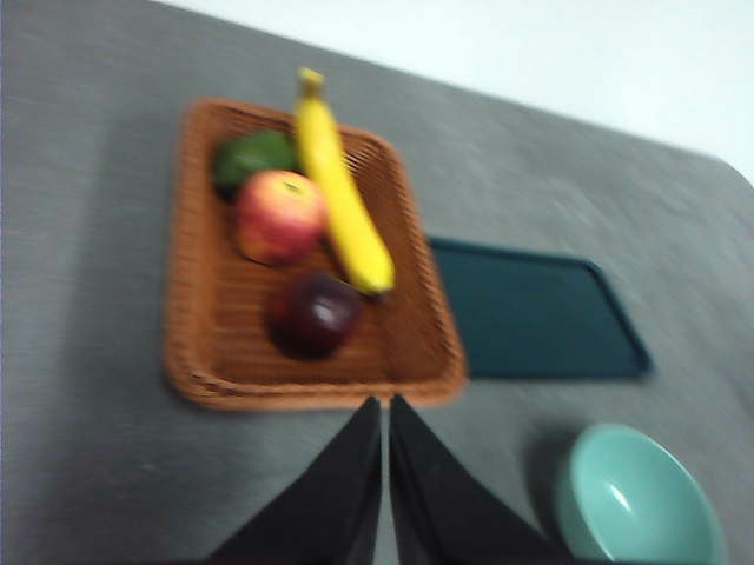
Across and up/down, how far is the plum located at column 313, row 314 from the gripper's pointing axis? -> Left by 5 centimetres; down by 7 centimetres.
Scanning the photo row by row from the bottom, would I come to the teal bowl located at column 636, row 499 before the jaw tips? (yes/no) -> Yes.
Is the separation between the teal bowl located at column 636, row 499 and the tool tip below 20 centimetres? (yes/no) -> No.
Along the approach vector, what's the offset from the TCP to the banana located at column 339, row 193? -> Around 35 centimetres.
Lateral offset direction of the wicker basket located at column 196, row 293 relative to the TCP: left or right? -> Left.
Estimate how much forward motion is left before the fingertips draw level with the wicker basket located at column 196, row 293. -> Around 21 centimetres.
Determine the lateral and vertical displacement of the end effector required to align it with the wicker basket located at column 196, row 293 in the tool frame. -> Left by 12 centimetres; down by 5 centimetres.
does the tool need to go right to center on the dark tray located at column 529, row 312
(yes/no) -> Yes.
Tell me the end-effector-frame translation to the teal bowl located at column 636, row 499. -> Right by 20 centimetres; down by 24 centimetres; forward by 24 centimetres.
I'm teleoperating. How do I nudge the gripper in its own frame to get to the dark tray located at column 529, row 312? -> Right by 14 centimetres; down by 14 centimetres; forward by 39 centimetres.
